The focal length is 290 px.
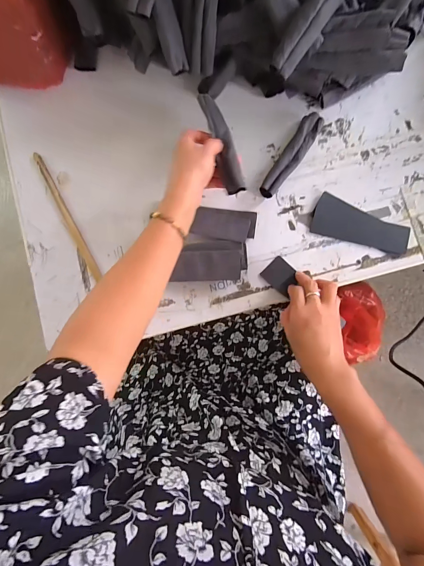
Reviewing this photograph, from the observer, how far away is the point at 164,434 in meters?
0.399

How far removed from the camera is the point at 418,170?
46.7cm

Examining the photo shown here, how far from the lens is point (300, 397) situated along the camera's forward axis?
55.0 centimetres

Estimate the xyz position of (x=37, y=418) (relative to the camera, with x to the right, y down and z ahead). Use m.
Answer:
(-0.137, 0.107, 0.225)

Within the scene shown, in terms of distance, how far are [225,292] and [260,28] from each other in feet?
1.202

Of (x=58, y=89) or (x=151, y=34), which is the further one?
(x=58, y=89)

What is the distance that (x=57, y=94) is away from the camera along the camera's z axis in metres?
0.519

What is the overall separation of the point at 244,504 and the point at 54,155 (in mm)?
577

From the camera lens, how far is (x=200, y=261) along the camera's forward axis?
1.437ft

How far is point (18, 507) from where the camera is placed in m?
0.174

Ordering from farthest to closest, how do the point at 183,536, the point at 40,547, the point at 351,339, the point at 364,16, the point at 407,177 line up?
the point at 351,339, the point at 407,177, the point at 364,16, the point at 183,536, the point at 40,547

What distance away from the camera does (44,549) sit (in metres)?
0.178

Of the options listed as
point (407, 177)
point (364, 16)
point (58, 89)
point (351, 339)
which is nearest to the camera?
point (364, 16)

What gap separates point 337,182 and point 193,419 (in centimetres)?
44.1

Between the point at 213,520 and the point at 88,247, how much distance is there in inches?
16.46

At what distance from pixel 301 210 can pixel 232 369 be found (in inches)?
15.05

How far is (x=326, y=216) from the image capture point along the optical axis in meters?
0.469

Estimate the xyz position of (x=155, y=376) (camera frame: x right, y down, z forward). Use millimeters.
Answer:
(-111, 185, 569)

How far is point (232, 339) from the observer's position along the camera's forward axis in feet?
2.329

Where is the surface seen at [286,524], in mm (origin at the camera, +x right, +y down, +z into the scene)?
(63, 202, 237)

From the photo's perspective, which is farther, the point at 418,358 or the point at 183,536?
the point at 418,358

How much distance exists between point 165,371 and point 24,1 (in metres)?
0.584

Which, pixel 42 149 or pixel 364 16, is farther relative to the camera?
pixel 42 149
